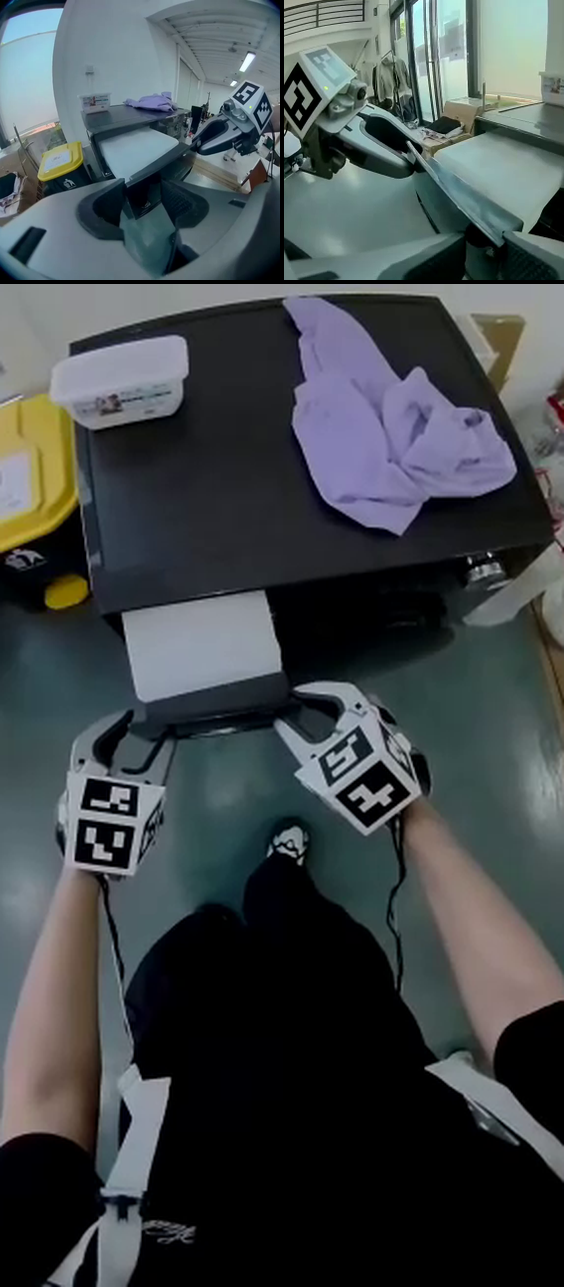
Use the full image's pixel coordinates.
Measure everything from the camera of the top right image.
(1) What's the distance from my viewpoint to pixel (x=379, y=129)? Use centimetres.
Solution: 25.4cm
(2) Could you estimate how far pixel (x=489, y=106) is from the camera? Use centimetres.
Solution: 113.5cm
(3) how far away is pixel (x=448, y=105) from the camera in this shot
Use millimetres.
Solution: 1487mm
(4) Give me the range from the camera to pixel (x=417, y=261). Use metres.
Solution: 0.064m
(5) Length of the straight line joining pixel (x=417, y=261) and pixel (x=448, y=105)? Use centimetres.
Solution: 149.6cm
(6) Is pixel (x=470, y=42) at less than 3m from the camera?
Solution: Yes
